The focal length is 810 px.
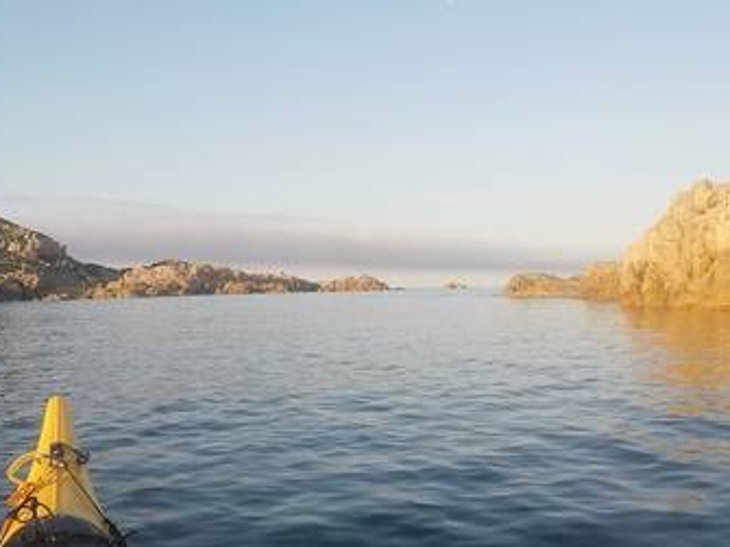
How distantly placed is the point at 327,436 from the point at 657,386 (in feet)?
41.2

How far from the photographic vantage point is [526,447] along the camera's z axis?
17040 mm

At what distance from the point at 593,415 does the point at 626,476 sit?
672cm

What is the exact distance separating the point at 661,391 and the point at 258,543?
57.4 feet

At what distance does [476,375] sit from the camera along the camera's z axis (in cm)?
3072

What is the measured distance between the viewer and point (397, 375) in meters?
31.1

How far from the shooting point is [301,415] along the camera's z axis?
22.1m

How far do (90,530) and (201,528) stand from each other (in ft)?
12.6

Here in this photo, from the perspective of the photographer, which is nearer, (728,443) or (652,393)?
(728,443)

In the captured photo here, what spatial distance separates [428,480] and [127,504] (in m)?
5.23

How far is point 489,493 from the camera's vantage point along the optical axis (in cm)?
1335

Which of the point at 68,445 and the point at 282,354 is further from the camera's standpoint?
the point at 282,354

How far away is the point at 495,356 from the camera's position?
3822cm

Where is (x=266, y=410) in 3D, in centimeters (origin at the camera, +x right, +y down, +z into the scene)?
(-280, 396, 2298)

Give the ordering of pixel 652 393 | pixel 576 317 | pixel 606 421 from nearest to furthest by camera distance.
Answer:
pixel 606 421
pixel 652 393
pixel 576 317

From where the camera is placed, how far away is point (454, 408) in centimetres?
2269

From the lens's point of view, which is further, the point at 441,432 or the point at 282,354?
the point at 282,354

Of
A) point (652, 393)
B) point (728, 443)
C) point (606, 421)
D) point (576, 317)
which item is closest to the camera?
point (728, 443)

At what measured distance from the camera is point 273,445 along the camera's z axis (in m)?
17.9

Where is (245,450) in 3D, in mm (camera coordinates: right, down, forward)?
(-2616, 3889, 17517)

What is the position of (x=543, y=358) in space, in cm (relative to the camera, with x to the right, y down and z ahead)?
(805, 388, 3602)

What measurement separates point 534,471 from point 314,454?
472 cm

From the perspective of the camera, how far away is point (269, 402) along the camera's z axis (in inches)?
971
